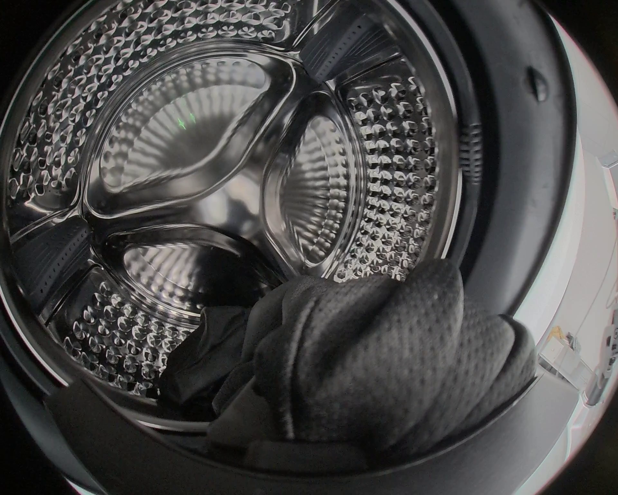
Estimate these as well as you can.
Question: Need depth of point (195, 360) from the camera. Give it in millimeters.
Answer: 122

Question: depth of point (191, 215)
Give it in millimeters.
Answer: 197

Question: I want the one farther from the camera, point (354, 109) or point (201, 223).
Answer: point (354, 109)

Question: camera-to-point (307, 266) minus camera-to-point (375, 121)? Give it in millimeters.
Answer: 119

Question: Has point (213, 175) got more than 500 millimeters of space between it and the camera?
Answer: No

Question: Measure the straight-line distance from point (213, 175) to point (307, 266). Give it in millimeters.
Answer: 238

